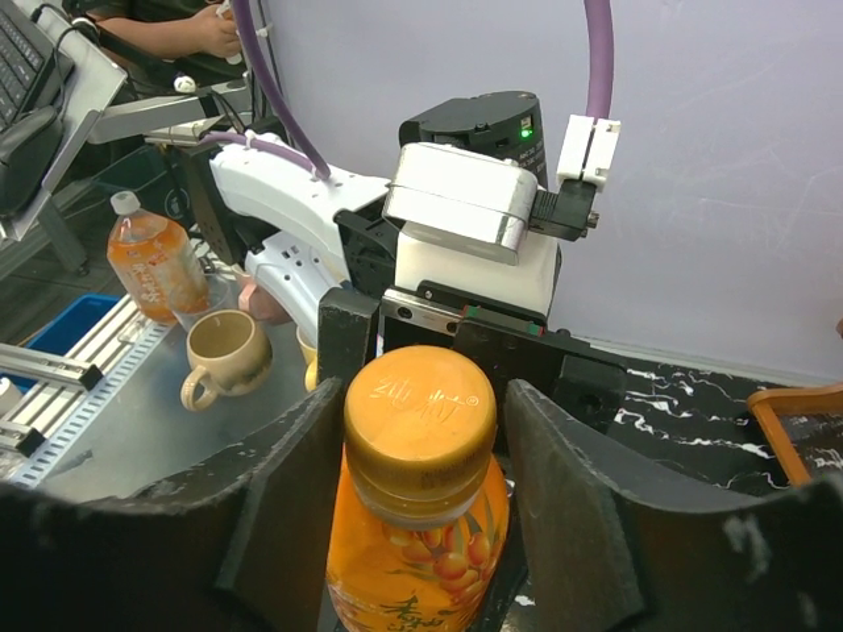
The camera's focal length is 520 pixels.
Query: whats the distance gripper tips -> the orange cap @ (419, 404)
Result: 0.8 in
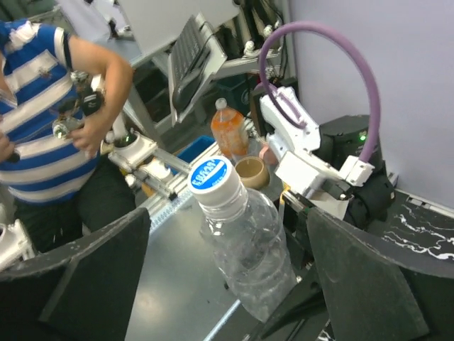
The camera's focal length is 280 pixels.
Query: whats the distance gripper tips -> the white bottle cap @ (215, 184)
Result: 0.7 in
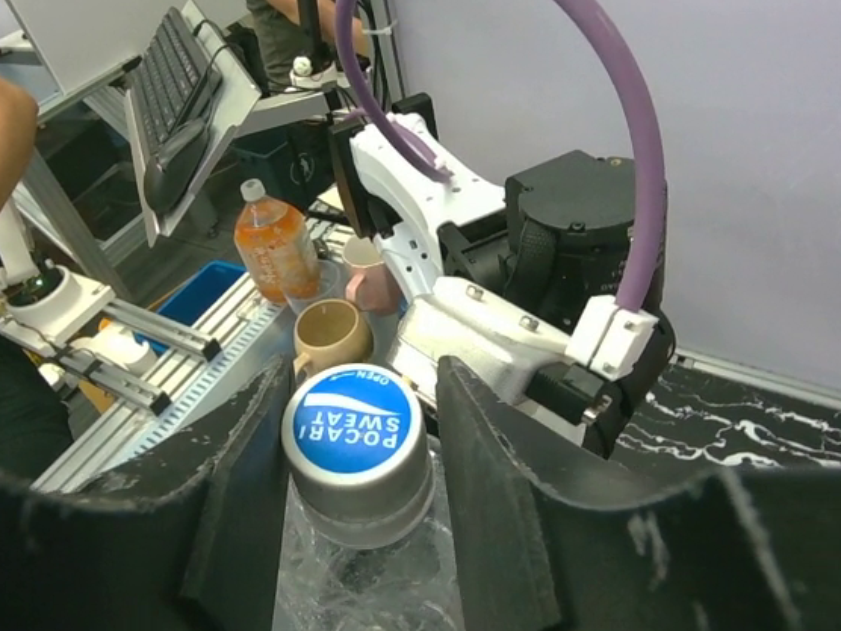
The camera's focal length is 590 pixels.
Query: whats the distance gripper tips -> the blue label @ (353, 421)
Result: 1.3 in
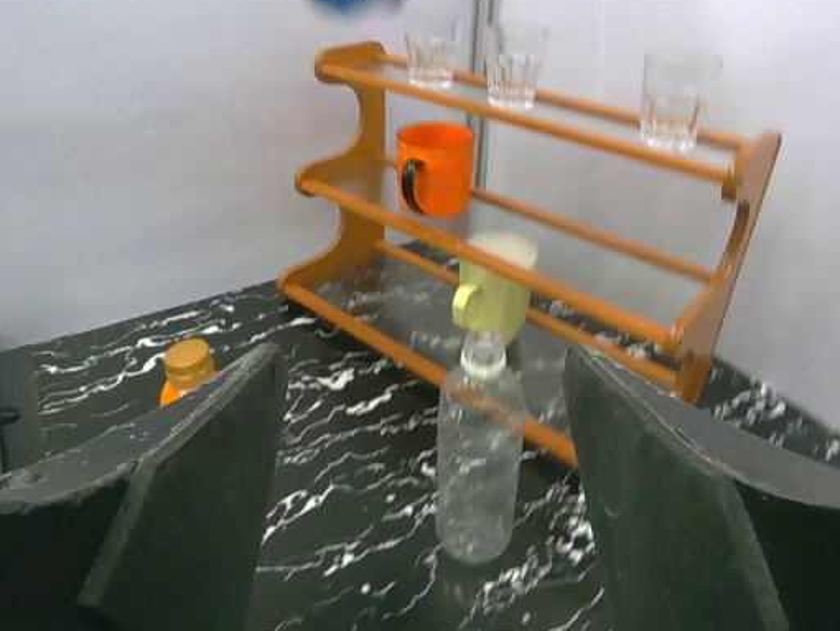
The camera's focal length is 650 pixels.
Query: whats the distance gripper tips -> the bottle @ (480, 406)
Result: 12.5 in
